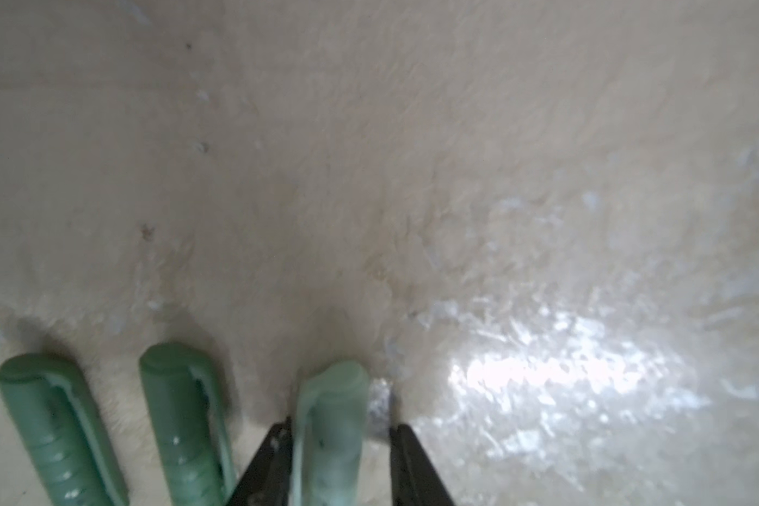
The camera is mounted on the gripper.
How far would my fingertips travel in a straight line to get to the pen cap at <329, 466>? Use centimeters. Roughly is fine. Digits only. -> 1
